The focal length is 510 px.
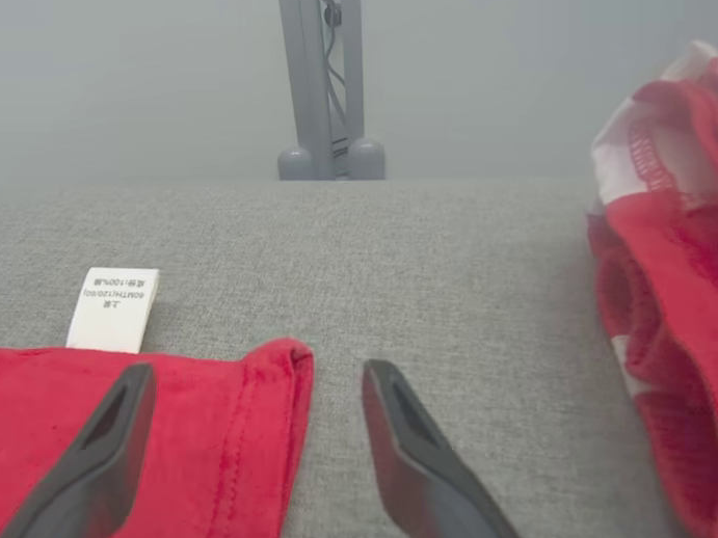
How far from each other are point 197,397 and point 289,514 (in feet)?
0.138

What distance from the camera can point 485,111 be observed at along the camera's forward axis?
521 millimetres

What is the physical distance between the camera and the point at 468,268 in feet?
0.632

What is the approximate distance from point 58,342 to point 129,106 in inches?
17.21

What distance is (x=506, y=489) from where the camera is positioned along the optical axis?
124mm

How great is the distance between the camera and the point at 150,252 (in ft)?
0.697

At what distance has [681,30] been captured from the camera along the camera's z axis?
1.504ft

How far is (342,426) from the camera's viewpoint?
0.137 meters

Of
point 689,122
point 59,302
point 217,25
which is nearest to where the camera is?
point 689,122

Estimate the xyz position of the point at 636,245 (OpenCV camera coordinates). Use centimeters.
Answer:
(6.2, -0.5, 13.1)

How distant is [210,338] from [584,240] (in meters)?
0.138

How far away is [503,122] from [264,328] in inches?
16.64

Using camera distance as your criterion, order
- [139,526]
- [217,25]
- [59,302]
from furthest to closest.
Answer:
[217,25]
[59,302]
[139,526]

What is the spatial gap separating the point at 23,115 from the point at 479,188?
54.8 cm

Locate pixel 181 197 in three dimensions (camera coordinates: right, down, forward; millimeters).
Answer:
(-94, -38, 262)

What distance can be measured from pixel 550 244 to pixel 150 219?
6.85 inches

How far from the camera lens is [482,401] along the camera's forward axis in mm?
144

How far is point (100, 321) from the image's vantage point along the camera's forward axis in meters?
0.156

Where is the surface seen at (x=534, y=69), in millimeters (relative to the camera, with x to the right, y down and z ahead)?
(149, -173, 489)

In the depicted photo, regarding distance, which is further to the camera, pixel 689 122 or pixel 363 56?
pixel 363 56

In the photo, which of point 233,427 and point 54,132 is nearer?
point 233,427

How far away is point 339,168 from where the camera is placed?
0.565 m
